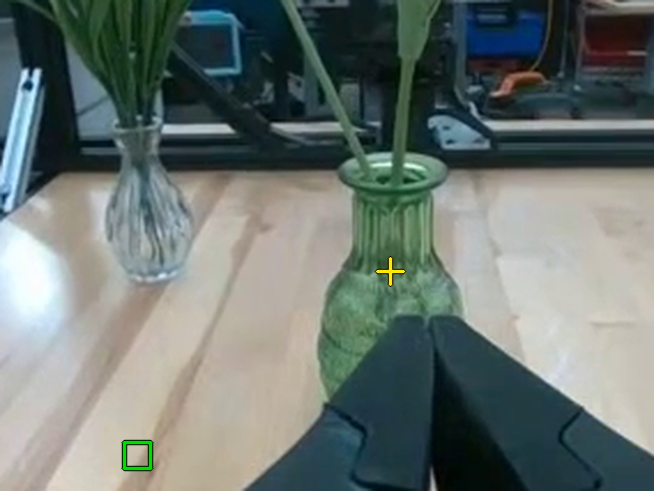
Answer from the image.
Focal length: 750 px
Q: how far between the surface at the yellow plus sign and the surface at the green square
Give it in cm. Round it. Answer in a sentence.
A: The estimated distance from the surface at the green square to the surface at the yellow plus sign is 15cm.
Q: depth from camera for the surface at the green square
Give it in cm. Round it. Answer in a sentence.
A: As far as I can tell, the surface at the green square is 37cm from the camera.
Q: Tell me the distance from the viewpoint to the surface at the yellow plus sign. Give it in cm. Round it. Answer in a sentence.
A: In this image, the depth of the surface at the yellow plus sign is roughly 33cm.
